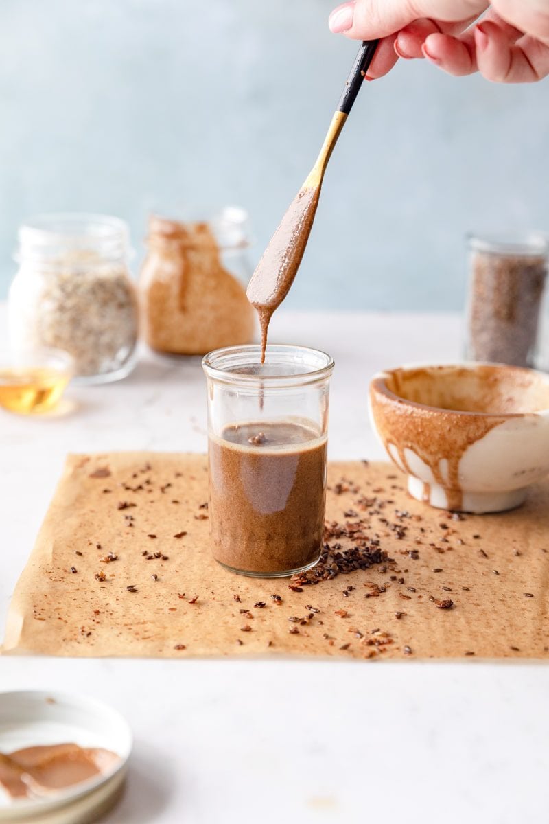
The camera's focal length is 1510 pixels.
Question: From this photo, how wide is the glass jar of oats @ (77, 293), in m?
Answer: 0.084 metres, roughly.

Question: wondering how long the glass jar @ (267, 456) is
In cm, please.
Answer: It's 11.7 centimetres long.

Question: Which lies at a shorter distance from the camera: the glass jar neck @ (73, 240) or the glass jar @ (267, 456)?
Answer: Looks like the glass jar.

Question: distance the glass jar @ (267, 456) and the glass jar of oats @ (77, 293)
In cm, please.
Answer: Approximately 30.3 centimetres.

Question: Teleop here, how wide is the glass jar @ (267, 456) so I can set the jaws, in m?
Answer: Maybe 0.059 metres.

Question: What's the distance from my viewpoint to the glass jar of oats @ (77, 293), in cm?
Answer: The depth is 101.2 centimetres.

